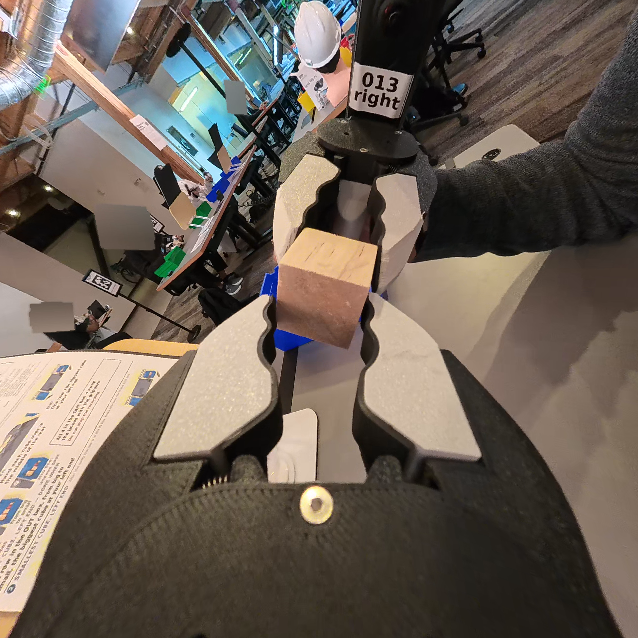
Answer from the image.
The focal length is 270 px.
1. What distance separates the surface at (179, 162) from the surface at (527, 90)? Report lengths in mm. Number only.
4130
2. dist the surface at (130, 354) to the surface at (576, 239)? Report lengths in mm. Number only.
647
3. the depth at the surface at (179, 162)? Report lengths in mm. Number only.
3935
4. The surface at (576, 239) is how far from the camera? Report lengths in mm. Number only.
330
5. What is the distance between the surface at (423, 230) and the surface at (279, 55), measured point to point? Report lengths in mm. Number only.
3587
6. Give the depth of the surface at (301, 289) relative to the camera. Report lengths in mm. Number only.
115
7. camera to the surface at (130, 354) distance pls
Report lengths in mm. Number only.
431
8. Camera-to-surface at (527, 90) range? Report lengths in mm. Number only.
1735
